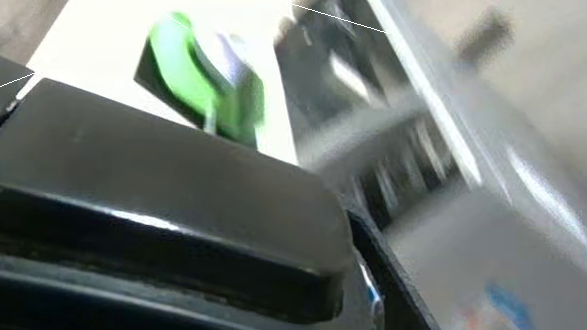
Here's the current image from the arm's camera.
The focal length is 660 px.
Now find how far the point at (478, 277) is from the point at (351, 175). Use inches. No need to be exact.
around 5 in
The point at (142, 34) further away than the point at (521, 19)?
no
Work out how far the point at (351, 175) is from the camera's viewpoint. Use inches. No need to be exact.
around 20 in
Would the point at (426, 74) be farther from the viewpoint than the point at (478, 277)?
yes
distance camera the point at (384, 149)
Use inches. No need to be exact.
around 19 in
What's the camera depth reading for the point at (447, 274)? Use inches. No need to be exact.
around 17 in
